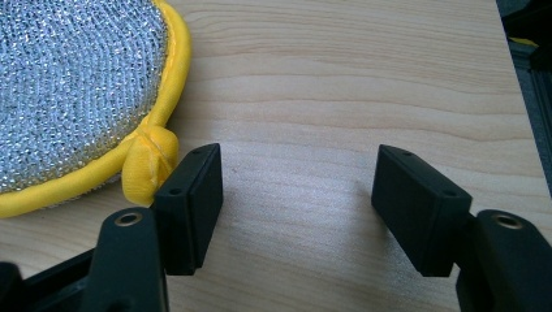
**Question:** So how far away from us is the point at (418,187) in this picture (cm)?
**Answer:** About 7.2 centimetres from the camera.

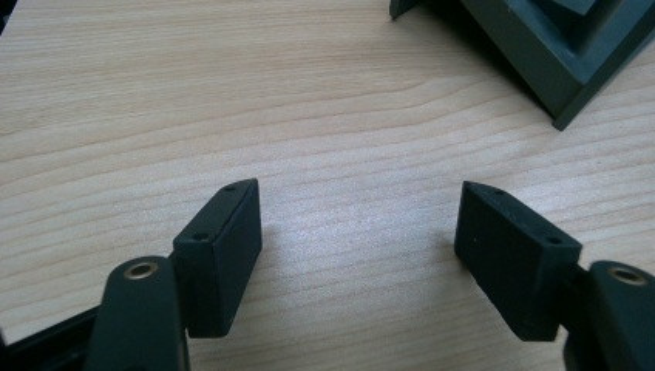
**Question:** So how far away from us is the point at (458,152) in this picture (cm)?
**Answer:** About 12.8 centimetres from the camera.

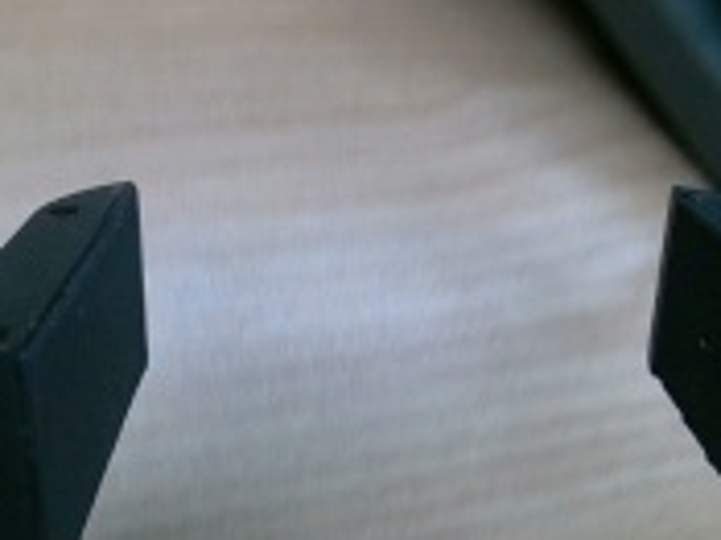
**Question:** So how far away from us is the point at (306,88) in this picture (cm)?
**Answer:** About 17.4 centimetres from the camera.

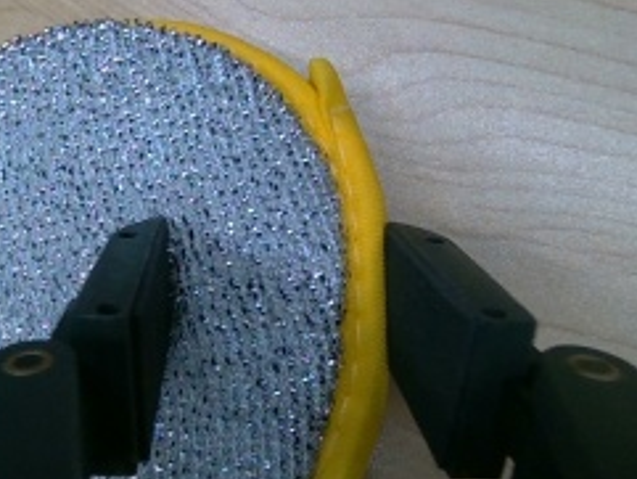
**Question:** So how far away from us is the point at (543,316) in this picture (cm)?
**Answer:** About 12.4 centimetres from the camera.

